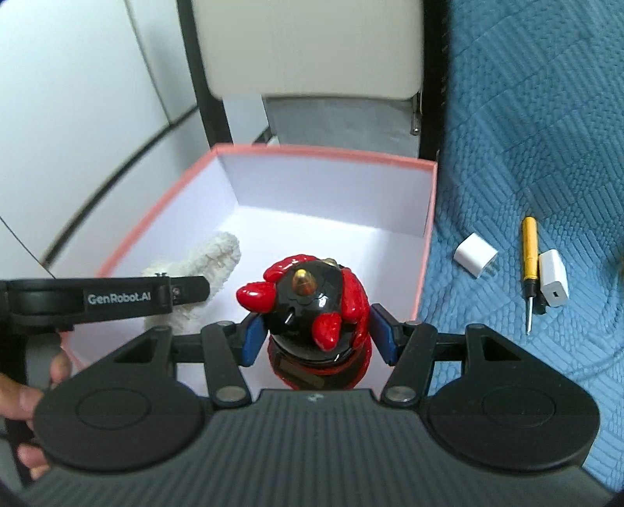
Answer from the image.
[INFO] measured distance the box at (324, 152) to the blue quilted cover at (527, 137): 9.8 inches
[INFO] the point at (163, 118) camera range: 18.5 inches
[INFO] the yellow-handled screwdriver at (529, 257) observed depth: 11.7 inches
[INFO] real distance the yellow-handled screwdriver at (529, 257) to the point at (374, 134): 50.0 inches
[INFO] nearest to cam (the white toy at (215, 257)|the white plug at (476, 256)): The white toy
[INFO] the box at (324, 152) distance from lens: 13.6 inches
